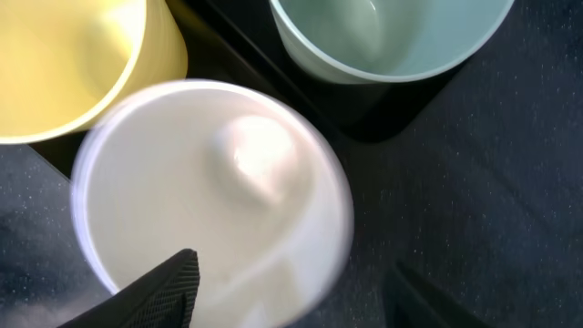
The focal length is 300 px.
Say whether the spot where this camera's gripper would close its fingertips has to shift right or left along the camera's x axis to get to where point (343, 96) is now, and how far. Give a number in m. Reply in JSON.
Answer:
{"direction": "right", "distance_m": 0.029}

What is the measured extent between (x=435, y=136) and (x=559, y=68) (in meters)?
0.08

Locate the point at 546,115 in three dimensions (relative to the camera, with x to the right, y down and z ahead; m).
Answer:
(0.147, -0.030, 0.170)

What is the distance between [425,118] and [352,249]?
0.280 feet

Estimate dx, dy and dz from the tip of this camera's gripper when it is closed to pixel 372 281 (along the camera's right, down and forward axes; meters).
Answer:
(0.049, 0.038, 0.079)

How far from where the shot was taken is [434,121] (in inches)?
6.59

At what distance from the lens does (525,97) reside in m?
0.17

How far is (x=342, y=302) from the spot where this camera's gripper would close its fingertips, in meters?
0.10

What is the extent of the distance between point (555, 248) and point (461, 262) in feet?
0.20

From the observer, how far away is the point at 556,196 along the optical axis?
0.18 metres

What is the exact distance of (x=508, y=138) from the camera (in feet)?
0.56

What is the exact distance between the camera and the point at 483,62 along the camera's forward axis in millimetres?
164

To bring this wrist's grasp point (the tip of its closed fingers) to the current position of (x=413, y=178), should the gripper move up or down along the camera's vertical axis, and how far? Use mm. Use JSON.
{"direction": "up", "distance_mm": 24}

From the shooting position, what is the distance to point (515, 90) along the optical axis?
0.17 m

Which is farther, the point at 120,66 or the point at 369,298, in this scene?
the point at 369,298

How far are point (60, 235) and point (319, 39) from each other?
6.96 inches

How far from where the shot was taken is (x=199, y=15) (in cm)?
15.3

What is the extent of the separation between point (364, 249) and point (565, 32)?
0.16 m

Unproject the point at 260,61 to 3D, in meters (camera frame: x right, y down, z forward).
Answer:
(-0.015, -0.056, 0.158)

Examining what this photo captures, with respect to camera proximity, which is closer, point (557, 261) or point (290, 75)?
point (290, 75)

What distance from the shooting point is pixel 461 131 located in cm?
16.9

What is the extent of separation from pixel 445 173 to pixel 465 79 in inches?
2.10

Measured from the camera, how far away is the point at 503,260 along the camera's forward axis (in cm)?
18.3

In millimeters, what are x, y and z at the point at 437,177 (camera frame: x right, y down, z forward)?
(85, 6, 172)
